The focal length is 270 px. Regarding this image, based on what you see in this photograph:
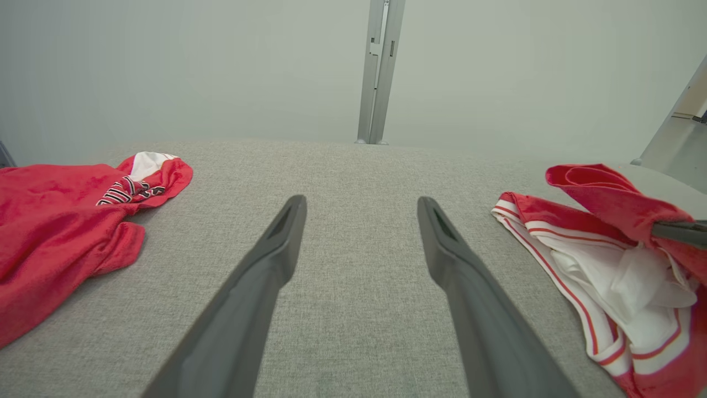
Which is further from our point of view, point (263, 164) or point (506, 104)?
point (506, 104)

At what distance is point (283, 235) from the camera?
0.274ft

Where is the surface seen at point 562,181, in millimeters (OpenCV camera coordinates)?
(185, -8, 232)

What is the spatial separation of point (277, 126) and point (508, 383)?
0.761 metres

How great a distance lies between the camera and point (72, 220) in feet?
0.635

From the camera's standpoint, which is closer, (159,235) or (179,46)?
(159,235)

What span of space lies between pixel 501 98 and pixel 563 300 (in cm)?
68.2

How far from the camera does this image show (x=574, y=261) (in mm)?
222

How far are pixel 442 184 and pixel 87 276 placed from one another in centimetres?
35.6

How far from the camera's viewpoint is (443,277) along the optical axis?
0.081 metres

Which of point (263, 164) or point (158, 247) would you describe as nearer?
point (158, 247)

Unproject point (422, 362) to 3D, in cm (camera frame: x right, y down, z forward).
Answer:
(4.6, 11.4, 17.5)

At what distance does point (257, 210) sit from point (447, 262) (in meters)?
0.236

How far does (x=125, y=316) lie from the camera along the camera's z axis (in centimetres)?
18.1

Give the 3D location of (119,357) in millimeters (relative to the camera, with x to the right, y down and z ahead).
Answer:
(-147, 106, 161)

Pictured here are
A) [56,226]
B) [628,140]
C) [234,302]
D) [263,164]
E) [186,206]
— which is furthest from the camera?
[628,140]

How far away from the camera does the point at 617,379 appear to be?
17.1 cm

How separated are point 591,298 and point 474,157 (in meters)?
0.279

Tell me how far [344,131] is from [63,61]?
700 mm

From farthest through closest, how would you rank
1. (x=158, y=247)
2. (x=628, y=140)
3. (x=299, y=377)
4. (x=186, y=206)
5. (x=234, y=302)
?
(x=628, y=140) > (x=186, y=206) > (x=158, y=247) > (x=299, y=377) > (x=234, y=302)

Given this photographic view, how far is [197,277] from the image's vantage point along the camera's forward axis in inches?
8.26

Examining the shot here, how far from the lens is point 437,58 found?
2.229 feet

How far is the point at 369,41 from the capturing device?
0.646 meters
